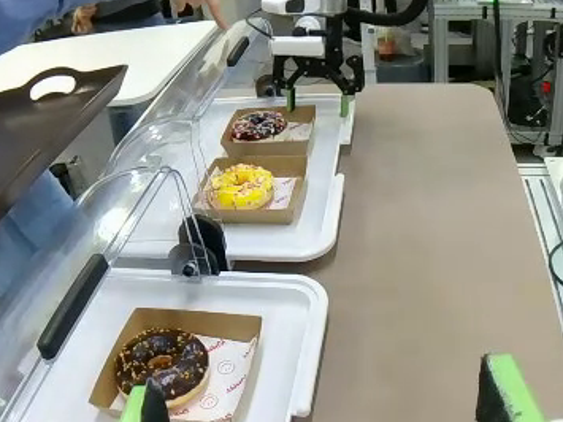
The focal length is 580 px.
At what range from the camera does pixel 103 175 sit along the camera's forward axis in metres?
0.552

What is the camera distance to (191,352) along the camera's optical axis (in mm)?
542

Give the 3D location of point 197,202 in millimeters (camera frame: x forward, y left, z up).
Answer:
(762, 112, 12)

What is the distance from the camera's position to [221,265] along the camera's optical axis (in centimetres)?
64.4

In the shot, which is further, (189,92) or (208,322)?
(189,92)

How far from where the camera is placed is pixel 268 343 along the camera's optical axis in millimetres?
569

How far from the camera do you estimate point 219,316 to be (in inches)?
22.73

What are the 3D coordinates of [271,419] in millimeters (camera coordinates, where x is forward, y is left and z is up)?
(493, 8, -187)

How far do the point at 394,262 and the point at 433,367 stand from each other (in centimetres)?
16.3

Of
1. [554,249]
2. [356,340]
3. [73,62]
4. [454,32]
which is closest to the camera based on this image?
[356,340]

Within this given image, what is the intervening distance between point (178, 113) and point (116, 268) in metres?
0.204

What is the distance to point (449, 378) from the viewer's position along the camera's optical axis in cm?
52.0

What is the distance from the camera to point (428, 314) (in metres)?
0.590

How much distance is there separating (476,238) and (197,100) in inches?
14.88

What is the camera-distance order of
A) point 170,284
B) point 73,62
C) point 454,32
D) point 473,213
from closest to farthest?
point 170,284 < point 473,213 < point 73,62 < point 454,32

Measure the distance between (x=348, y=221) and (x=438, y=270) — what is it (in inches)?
5.74

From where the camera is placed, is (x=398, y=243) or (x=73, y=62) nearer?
(x=398, y=243)

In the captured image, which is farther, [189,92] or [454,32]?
[454,32]

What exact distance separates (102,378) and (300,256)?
0.260 m

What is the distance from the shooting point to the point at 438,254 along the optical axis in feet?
2.195

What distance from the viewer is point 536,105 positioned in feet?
8.276

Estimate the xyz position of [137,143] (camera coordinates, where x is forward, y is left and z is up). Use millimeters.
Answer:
(613, 158, 74)

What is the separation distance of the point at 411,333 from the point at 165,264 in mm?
298
